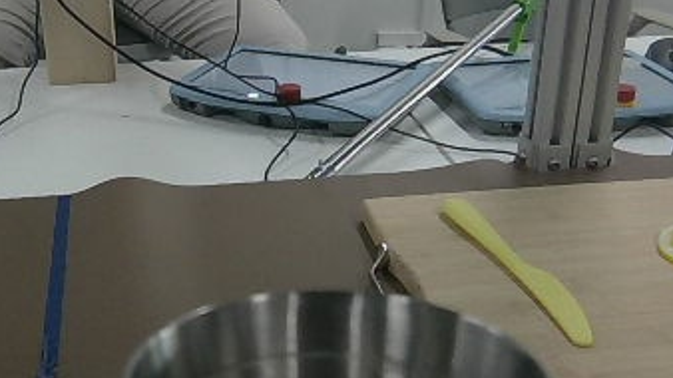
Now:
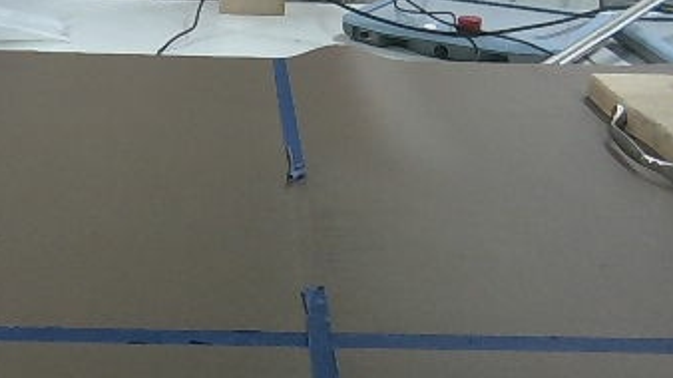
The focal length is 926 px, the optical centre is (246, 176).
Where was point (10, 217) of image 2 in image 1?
out of view
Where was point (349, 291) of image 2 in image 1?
out of view
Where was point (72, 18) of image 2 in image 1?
out of view
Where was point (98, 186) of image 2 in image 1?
out of view
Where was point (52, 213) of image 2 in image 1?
out of view
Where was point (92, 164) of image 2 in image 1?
out of view
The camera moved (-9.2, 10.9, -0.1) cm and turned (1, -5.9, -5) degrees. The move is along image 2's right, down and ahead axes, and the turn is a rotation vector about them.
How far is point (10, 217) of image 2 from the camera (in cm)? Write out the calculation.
Same point in image 1: out of view, so can't triangulate
Depth by eye ≈ 44.6 cm
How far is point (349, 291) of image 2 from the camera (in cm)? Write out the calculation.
Same point in image 1: out of view, so can't triangulate
Depth by eye ≈ 39.0 cm
